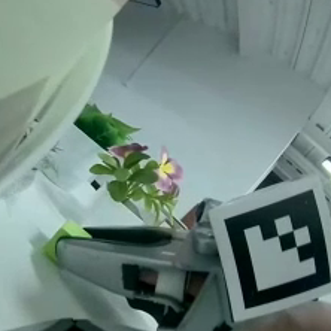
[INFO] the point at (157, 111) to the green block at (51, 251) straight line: 2.6 m
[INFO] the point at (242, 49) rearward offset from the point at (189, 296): 2.5 m
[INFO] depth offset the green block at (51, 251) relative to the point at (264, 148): -2.3 m
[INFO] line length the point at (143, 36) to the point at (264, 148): 1.9 m
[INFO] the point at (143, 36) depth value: 2.9 m
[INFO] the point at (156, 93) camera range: 2.7 m
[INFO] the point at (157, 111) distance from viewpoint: 2.6 m
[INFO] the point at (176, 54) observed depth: 2.8 m
